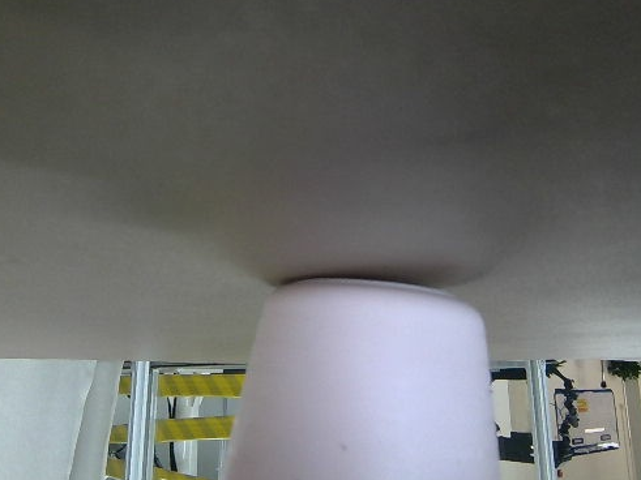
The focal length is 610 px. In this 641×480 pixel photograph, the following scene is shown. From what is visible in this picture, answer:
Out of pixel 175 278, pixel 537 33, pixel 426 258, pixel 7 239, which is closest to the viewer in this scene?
pixel 537 33

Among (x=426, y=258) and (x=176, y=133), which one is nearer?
(x=176, y=133)

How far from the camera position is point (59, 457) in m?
1.243

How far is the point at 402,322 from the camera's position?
127 millimetres

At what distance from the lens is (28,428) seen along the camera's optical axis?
120.6cm

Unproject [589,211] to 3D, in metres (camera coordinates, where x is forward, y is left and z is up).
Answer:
(0.094, -0.041, 0.004)

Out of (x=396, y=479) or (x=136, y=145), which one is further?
(x=396, y=479)

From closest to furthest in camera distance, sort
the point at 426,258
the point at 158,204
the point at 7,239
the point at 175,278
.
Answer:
the point at 158,204
the point at 7,239
the point at 426,258
the point at 175,278

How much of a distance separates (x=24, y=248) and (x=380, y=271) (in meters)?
0.078

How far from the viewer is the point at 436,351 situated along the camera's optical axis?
127 mm

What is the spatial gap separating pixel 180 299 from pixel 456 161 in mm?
138

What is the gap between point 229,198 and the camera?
85 mm

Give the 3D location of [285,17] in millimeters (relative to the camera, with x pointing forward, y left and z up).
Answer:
(43, 3, 16)

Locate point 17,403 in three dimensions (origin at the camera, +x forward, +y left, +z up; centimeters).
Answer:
(119.6, 60.1, -32.5)

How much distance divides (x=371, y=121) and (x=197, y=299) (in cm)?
14.3

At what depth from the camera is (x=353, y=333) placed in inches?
4.84

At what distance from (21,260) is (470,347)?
3.90 inches

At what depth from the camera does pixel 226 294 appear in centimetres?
18.0

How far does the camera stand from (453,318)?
0.136 metres

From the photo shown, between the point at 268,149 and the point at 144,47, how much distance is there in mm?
23

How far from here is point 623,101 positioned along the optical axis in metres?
0.056

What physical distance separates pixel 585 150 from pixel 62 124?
2.21 inches

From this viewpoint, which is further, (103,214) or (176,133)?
(103,214)
